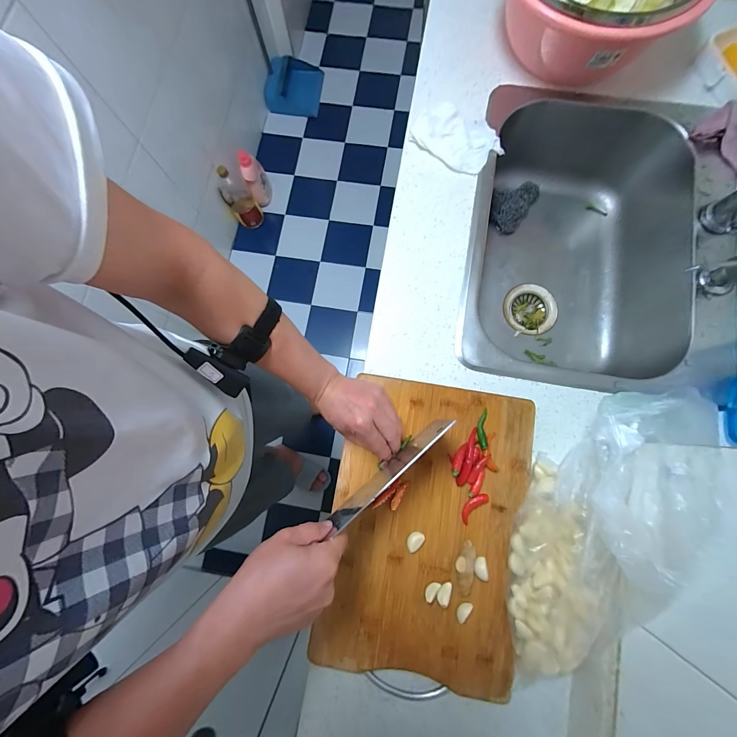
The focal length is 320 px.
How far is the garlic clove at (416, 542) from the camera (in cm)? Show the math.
Edge pixels: (414, 531), (414, 553)
Real size ≈ 2.9 cm
Size in pixels = 553 - 531 = 22 px
Depth = focal length × real size / size in pixels = 320 × 2.9 / 22 = 42.2 cm
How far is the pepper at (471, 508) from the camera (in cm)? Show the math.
Edge pixels: (487, 494), (462, 521)
Real size ≈ 4.9 cm
Size in pixels = √((487 - 462)² + (521 - 494)²) = 37 px
Depth = focal length × real size / size in pixels = 320 × 4.9 / 37 = 42.4 cm
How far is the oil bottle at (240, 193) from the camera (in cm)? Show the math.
Edge pixels: (216, 167), (258, 227)
Real size ≈ 30.8 cm
Size in pixels = √((258 - 216)² + (227 - 167)²) = 73 px
Depth = focal length × real size / size in pixels = 320 × 30.8 / 73 = 135.0 cm
